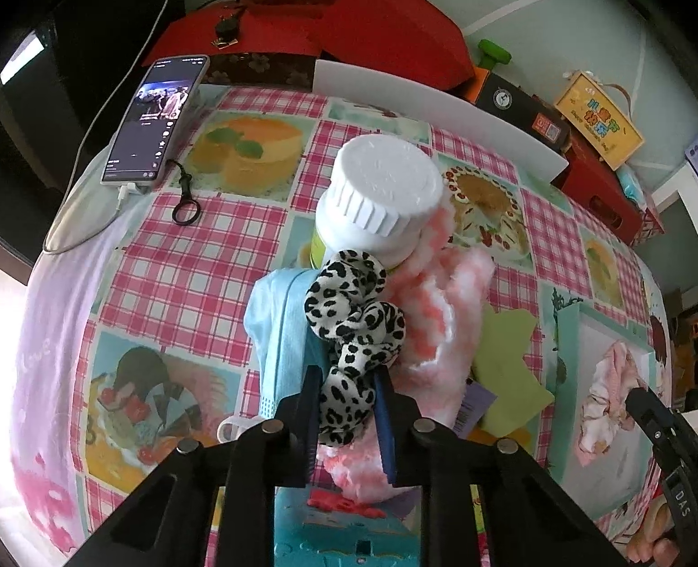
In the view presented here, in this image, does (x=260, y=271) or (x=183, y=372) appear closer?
(x=183, y=372)

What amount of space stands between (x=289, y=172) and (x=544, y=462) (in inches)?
13.77

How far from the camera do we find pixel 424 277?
0.466 feet

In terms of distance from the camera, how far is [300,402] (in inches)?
3.55

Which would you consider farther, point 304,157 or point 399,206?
point 304,157

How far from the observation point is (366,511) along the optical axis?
0.346ft

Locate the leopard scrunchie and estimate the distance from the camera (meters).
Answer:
(351, 336), 0.112 meters

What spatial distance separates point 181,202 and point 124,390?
152 millimetres

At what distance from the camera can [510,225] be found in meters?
0.256

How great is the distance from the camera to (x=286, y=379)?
0.388 feet

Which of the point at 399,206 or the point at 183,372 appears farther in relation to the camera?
the point at 183,372

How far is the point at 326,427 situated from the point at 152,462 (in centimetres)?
13.2

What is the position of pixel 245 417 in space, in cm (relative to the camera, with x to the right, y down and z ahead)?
(-6.4, 8.3, 14.9)

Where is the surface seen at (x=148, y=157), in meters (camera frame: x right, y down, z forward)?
(-0.182, -0.120, 0.188)

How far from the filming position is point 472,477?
0.059 meters

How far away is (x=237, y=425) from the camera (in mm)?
143

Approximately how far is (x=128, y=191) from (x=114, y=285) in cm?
9.7

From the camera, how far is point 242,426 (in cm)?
14.3
